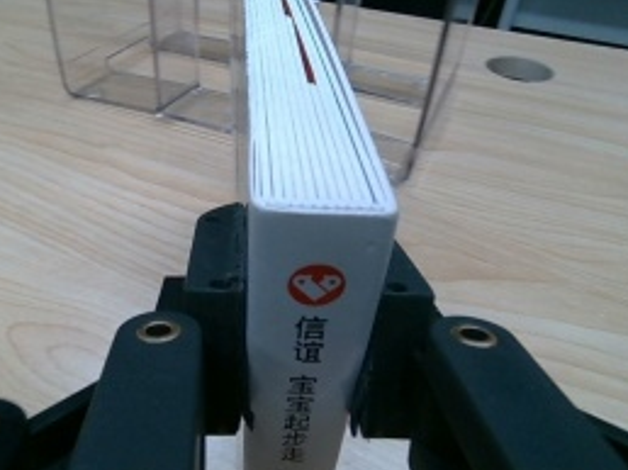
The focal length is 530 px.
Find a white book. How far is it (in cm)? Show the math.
Location: (320, 203)
Endpoints: (250, 234), (394, 232)
Span in pixels = √((394 - 250)² + (234 - 232)²) = 144 px
Actual span ≈ 1.7 cm
Depth = focal length × actual span / span in pixels = 530 × 1.7 / 144 = 6.3 cm
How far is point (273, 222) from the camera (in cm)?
6.2
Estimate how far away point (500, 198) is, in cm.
27.8
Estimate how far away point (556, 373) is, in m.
0.19
